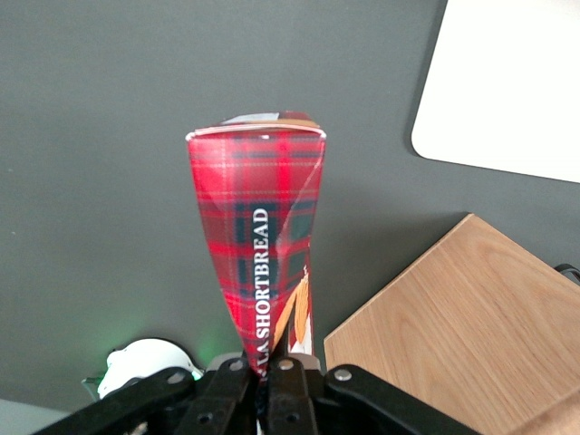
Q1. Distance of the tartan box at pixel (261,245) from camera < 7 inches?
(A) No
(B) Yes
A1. B

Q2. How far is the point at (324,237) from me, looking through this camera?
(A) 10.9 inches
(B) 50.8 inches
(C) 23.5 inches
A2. C

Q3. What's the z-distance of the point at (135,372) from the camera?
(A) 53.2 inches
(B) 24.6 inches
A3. B

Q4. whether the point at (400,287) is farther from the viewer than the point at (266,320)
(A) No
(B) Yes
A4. B

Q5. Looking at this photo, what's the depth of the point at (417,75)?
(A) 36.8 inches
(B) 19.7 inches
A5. B

